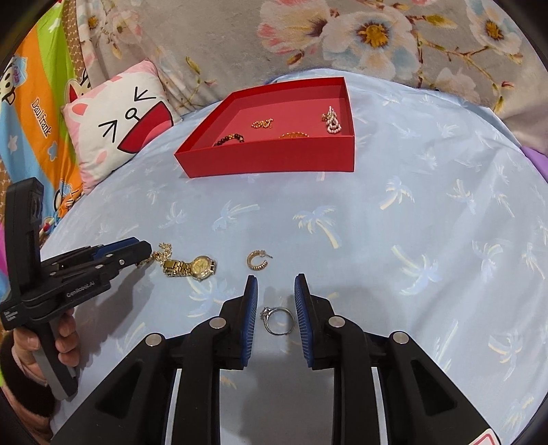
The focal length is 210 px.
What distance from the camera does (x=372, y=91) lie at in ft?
1.071

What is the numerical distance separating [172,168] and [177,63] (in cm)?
40.6

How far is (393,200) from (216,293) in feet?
0.617

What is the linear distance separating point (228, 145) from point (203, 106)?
477 mm

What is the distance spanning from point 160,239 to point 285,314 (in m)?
0.171

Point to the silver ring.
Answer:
[279,320]

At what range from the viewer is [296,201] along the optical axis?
8.55 inches

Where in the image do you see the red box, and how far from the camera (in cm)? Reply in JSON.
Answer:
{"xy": [274, 157], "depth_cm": 24.1}

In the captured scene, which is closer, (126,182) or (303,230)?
(303,230)

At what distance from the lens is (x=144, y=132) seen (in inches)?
18.54

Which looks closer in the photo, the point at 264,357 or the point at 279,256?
the point at 264,357

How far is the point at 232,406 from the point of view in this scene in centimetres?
10.1

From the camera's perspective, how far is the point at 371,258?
0.155 metres

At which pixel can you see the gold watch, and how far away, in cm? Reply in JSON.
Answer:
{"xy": [195, 268], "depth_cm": 17.8}

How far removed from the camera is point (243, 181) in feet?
0.856

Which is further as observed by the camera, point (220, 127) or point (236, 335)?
point (220, 127)

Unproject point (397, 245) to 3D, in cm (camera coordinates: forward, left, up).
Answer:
(15.6, -10.2, -1.3)

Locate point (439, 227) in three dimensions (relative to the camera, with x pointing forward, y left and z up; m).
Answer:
(0.154, -0.153, 0.003)

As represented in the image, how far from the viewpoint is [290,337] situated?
0.129m

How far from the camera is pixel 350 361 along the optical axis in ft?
0.185
